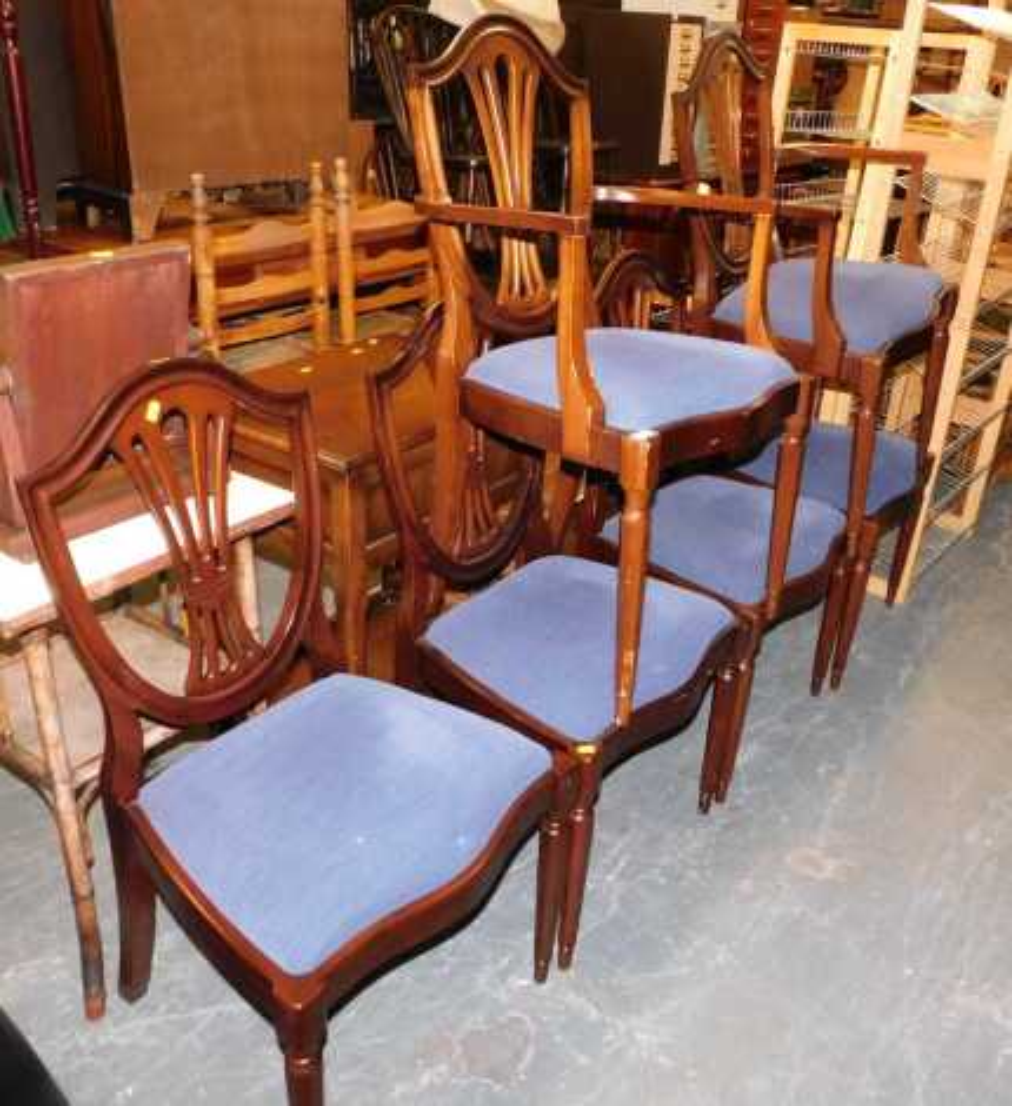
Tell me how far into the scene the blue upholstered seat cushion located at (337, 813) sits, measured from the camera.
A) 10.6 feet B) 3.4 feet C) 6.0 feet
C

Estimate depth: the mahogany chair frame located at (483, 565).
A) 0.8 feet B) 3.6 feet C) 7.5 feet D) 1.7 feet
C

Tell me whether the surface at (358, 455) is closer to the camera than the surface at (111, 332).
A) No B) Yes
A

